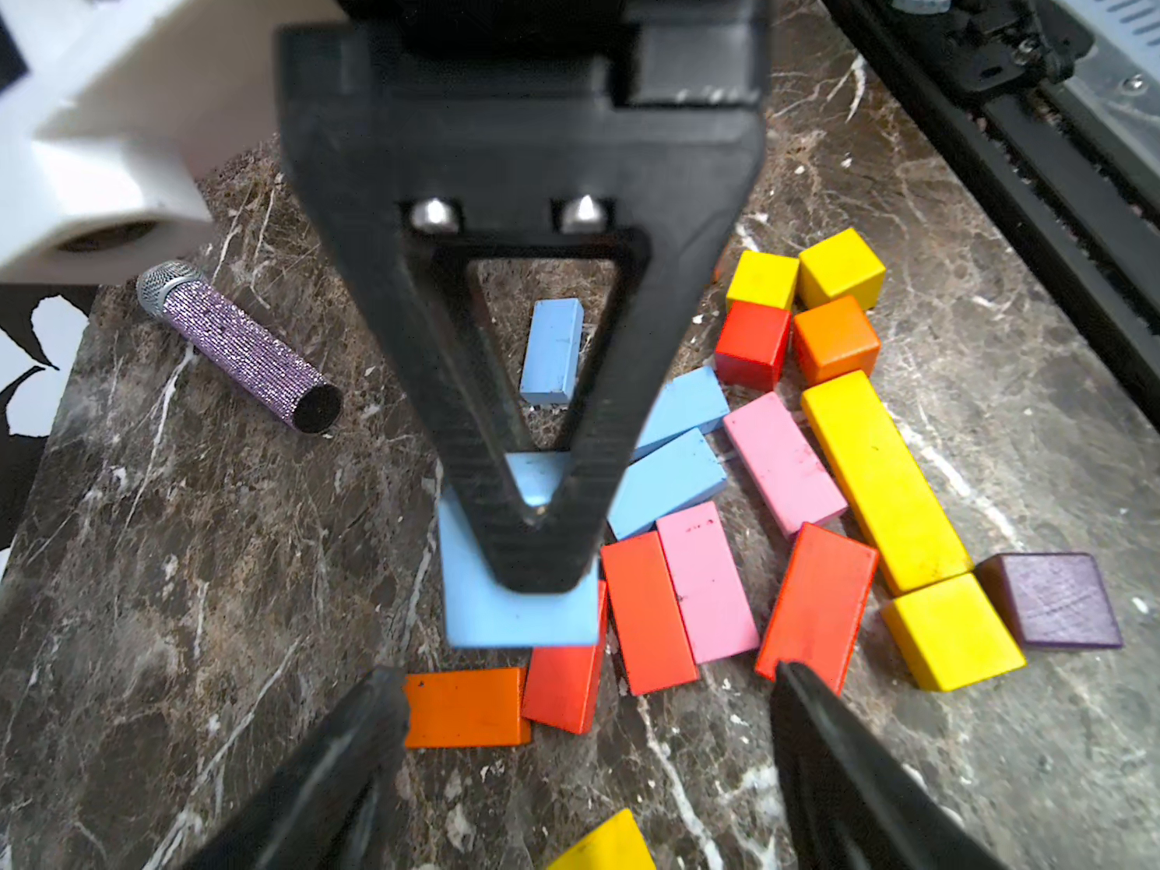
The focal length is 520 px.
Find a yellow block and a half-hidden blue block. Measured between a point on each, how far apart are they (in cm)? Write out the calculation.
Yellow block: pixel (880, 475), depth: about 22.9 cm
Half-hidden blue block: pixel (495, 618), depth: about 10.0 cm
Difference in the image plane: about 14.8 cm
Depth difference = 22.9 - 10.0 = 12.9 cm
Distance = sqrt(difference in the image plane^2 + depth difference^2) = sqrt(14.8^2 + 12.9^2) = 19.6 cm
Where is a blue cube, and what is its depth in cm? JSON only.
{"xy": [547, 385], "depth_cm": 30.1}
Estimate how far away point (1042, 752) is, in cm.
18.9
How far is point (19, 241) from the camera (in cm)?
8.7
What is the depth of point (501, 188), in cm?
7.0
